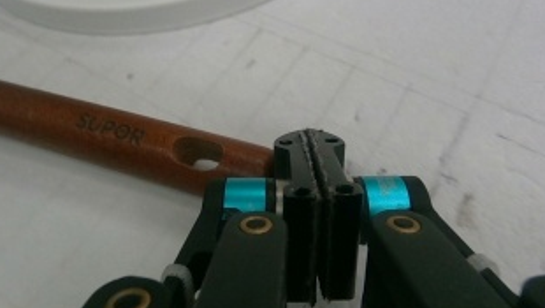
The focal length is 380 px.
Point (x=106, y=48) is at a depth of 14.7 centimeters.
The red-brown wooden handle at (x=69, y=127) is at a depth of 11.2 centimeters.
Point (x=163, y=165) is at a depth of 9.2 centimeters.
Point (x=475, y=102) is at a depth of 12.5 centimeters.
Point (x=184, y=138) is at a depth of 9.3 centimeters.
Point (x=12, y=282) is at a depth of 10.6 centimeters.
